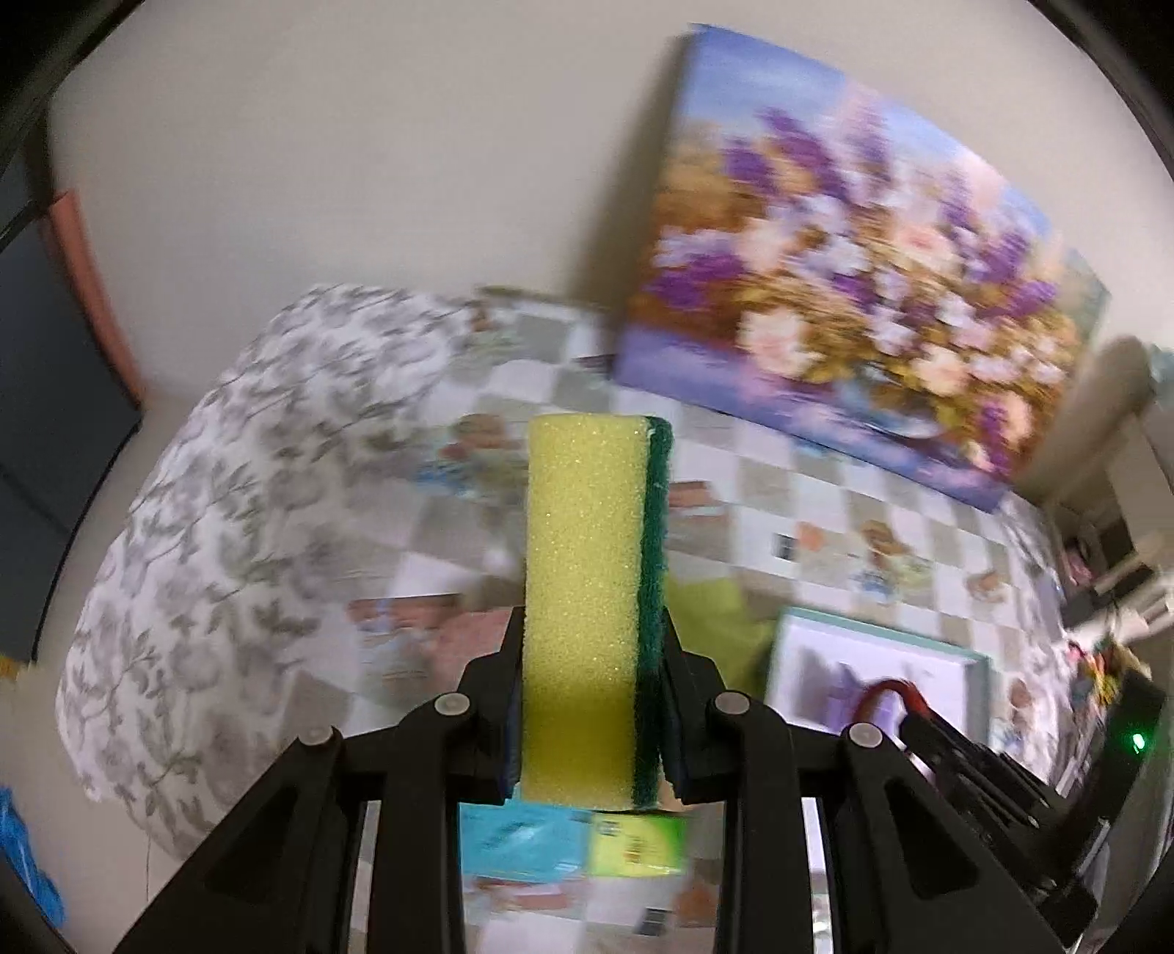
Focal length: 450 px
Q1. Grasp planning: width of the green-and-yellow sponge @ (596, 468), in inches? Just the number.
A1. 1.1

